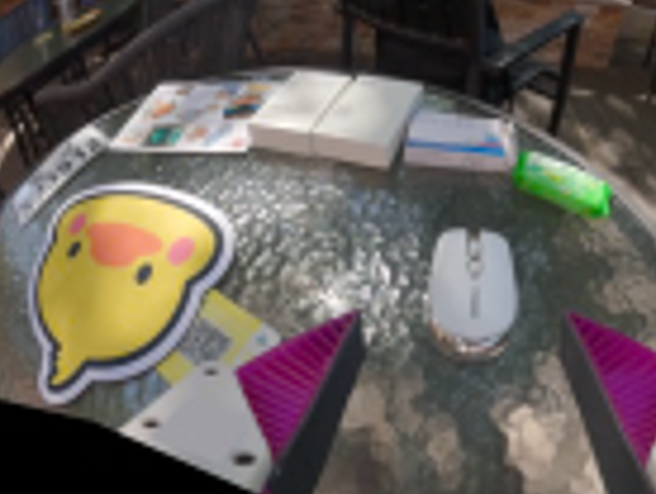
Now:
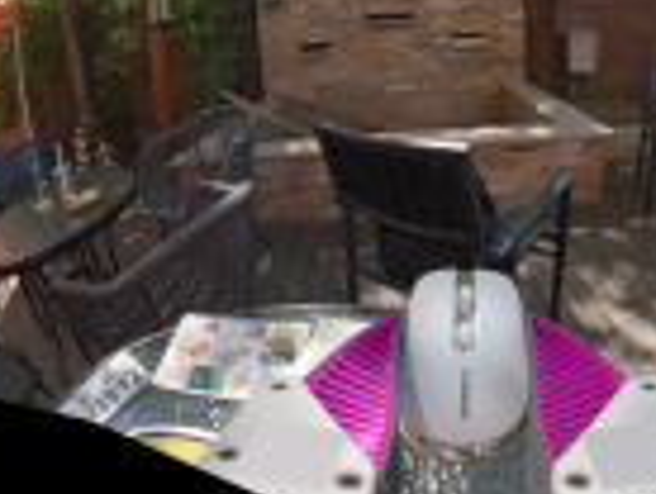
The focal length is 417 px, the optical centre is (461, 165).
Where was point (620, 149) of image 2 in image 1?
[635, 28]
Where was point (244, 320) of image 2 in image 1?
[218, 83]
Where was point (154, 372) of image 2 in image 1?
[113, 137]
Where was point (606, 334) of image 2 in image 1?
hidden
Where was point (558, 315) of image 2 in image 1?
hidden
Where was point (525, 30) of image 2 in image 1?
out of view
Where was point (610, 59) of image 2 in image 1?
out of view
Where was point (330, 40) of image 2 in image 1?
out of view
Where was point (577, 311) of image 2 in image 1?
hidden
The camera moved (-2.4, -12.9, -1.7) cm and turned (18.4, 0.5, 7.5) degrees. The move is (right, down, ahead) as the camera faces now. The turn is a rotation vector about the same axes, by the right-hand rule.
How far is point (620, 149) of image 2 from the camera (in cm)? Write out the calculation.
Same point in image 1: (635, 28)
Lens distortion: too large to triangulate
Depth by eye ≈ 322.2 cm
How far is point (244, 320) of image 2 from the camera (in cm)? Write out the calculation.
Same point in image 1: (218, 83)
Lens distortion: too large to triangulate
Depth by eye ≈ 49.6 cm
